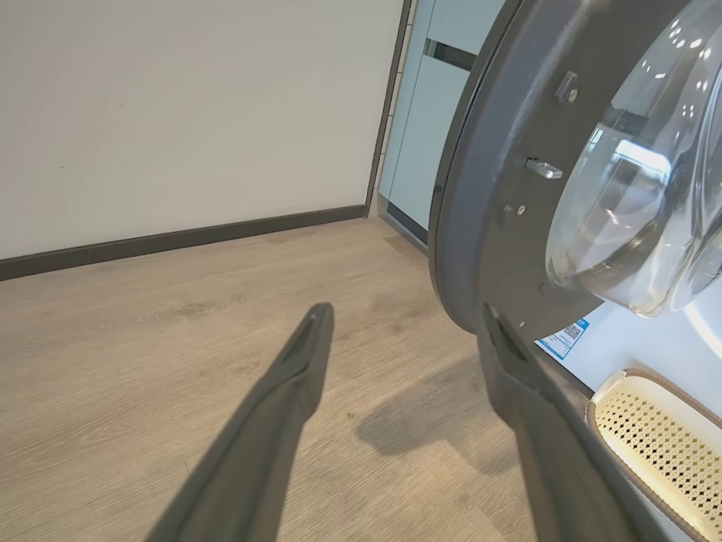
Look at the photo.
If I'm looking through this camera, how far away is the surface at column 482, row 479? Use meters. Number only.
0.555

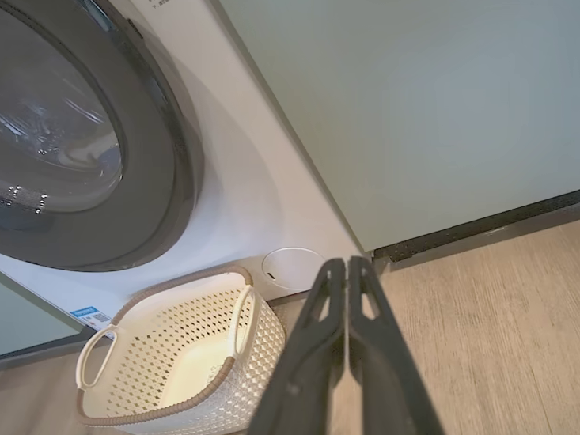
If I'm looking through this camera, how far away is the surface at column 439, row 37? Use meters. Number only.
0.359

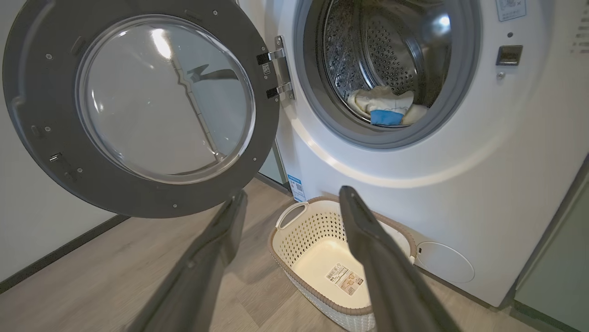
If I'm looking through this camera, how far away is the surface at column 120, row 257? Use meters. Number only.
0.817

